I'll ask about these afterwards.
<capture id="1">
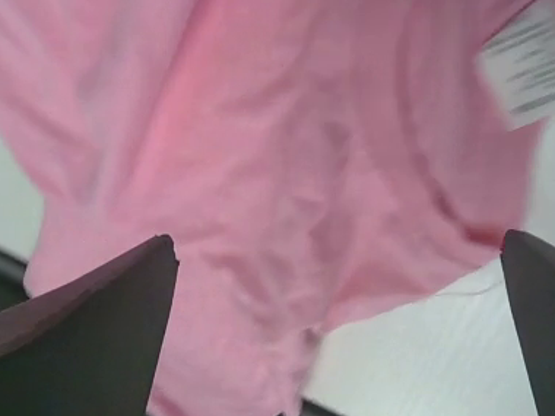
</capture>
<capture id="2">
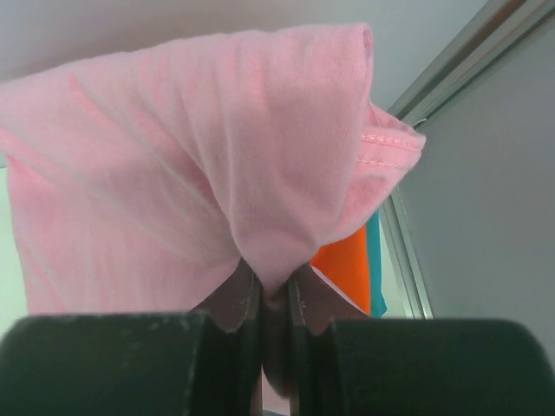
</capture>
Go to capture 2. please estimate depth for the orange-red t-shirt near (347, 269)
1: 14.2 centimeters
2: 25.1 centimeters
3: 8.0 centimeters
2
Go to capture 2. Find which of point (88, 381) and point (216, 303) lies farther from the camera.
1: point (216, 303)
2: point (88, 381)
1
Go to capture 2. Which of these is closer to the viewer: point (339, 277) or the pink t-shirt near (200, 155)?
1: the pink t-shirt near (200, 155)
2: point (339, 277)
1
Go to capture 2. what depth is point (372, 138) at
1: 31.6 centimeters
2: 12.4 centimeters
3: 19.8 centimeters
2
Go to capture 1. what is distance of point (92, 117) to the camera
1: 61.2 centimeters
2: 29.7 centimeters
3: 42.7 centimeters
2
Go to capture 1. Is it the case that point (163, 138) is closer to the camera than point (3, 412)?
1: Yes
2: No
2
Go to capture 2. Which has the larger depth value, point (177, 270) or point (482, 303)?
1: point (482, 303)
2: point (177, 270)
1
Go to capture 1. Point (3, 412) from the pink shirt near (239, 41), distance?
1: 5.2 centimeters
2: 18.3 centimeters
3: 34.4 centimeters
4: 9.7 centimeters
2
